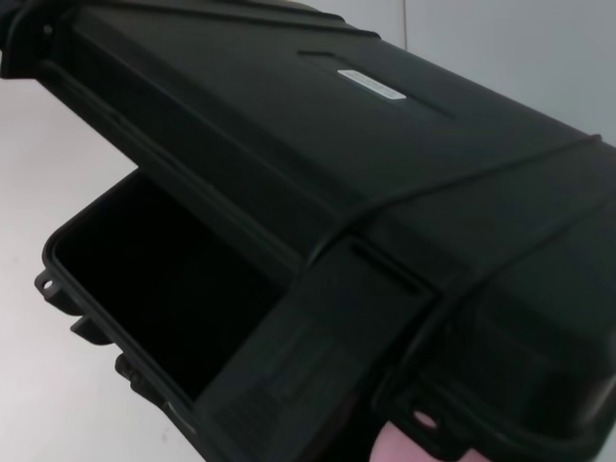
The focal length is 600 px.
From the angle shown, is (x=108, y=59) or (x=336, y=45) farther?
(x=336, y=45)

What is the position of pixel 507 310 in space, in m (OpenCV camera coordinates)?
(0.040, 0.016, 0.112)

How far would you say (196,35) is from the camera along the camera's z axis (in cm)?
21.1

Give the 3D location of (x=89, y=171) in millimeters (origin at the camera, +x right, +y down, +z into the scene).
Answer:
(-174, -46, 518)

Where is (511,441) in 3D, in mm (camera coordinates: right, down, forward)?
(39, 38, 106)

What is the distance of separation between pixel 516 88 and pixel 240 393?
0.401m

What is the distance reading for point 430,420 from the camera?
0.111 metres

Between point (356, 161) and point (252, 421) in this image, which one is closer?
point (252, 421)

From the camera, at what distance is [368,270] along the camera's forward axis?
11.6cm

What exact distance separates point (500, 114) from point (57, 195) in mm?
385

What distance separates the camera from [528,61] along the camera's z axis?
446 mm

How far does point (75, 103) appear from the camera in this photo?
18.8 centimetres

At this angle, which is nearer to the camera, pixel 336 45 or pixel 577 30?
pixel 336 45

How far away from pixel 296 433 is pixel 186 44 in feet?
0.454

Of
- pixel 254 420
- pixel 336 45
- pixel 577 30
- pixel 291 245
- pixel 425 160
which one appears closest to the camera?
pixel 254 420

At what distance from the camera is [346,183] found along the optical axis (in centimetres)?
13.7

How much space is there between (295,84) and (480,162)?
6.4cm

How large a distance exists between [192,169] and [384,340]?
0.253 feet

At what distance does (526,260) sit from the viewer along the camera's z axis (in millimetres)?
129

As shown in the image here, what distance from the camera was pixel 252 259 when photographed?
0.143m

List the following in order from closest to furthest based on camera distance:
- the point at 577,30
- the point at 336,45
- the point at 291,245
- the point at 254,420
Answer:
the point at 254,420 → the point at 291,245 → the point at 336,45 → the point at 577,30

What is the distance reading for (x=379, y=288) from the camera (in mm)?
113

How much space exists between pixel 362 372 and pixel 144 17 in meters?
0.157
